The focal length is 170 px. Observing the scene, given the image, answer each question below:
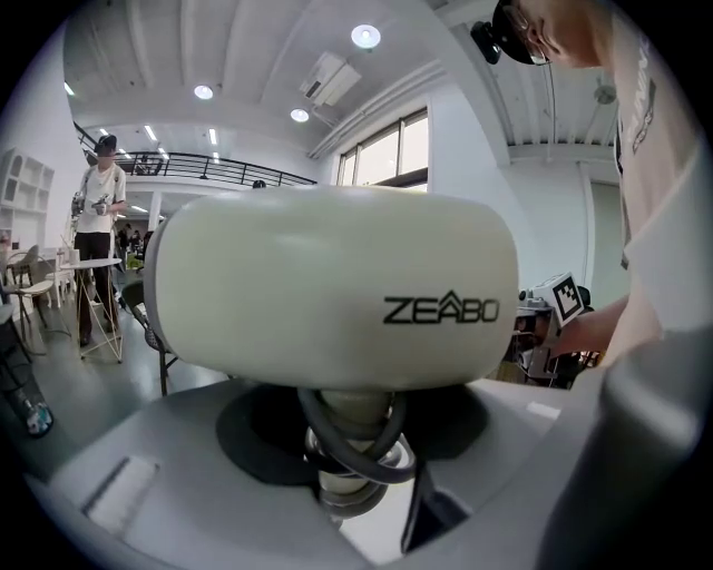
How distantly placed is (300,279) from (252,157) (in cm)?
702.6

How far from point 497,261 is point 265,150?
7217 millimetres

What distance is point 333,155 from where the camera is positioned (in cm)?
513.6

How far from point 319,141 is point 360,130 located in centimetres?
228.2

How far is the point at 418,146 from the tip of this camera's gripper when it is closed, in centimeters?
476.8

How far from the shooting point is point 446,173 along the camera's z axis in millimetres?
2394

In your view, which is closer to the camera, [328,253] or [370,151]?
[328,253]

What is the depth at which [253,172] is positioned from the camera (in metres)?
4.56

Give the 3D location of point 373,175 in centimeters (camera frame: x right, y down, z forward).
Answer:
(55.1, -304.8, 429.4)

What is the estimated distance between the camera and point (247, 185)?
14.786 ft

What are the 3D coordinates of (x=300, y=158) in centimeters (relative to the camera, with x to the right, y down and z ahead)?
(-207.2, -474.6, 542.2)

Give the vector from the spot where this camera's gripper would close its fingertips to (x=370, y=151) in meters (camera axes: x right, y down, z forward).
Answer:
(0.483, -4.048, 4.263)

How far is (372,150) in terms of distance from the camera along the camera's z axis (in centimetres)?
430.1

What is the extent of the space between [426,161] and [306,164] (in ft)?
15.40

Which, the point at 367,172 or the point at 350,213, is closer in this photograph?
the point at 350,213

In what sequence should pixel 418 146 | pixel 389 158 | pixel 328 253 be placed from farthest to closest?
pixel 389 158, pixel 418 146, pixel 328 253

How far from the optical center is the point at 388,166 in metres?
3.90

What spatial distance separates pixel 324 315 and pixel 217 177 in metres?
6.70

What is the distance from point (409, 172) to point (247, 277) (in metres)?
4.32

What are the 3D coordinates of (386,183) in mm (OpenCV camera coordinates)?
(797, -2502, 3838)

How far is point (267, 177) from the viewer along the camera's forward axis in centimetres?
492.9

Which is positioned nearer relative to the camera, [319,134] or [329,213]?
[329,213]

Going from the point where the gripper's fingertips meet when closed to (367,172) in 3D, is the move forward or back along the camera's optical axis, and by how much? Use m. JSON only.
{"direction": "forward", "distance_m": 4.390}

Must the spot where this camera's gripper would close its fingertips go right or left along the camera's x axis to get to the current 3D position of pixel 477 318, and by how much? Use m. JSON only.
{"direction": "right", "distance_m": 0.033}

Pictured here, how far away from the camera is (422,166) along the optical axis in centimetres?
318.2

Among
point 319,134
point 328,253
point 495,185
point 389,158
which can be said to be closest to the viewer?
point 328,253

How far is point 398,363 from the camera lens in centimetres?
5.2
